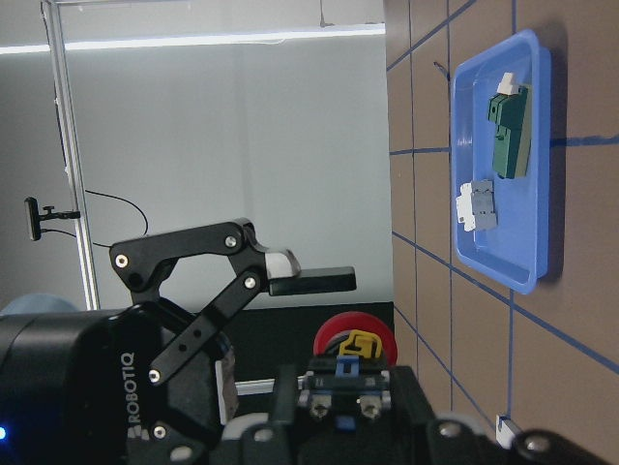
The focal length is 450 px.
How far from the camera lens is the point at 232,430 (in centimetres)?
11.7

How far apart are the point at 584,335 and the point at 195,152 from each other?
2.153 metres

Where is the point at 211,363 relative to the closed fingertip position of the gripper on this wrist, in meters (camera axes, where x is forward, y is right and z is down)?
(0.037, -0.056, 0.000)

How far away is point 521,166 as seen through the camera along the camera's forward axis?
0.612 metres

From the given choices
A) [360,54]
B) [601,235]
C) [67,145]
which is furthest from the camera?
[360,54]

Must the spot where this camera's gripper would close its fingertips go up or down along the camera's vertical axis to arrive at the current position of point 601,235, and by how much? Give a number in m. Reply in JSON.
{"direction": "up", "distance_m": 0.054}

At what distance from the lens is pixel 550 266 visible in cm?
57.7

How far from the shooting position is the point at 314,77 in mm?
2337

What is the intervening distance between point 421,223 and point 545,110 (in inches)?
22.31

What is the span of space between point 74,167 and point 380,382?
4.419 feet

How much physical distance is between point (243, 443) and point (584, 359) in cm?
54.4

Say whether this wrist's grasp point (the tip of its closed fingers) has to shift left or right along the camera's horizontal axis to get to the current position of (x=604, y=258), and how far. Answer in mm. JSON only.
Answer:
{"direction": "right", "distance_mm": 302}

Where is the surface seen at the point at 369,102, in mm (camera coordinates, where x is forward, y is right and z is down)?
(2363, 307, -684)

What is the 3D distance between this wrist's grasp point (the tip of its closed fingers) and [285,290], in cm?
5.2

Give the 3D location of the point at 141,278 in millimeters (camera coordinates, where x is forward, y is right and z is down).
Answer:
(199, -75, 20)

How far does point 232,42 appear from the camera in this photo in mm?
2292

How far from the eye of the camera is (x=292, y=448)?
10.8cm

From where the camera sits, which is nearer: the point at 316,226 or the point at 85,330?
the point at 85,330

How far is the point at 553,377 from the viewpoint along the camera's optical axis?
0.589m

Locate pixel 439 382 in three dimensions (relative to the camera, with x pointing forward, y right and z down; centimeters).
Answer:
(104.1, 29.6, 34.6)

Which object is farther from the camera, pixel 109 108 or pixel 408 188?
pixel 109 108

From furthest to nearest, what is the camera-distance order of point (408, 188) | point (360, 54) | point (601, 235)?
point (360, 54) → point (408, 188) → point (601, 235)

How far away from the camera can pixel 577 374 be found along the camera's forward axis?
1.766 ft

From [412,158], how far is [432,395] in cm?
58.4

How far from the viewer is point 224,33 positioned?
7.491 ft

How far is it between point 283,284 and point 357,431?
0.257 ft

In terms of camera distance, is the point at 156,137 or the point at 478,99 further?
the point at 156,137
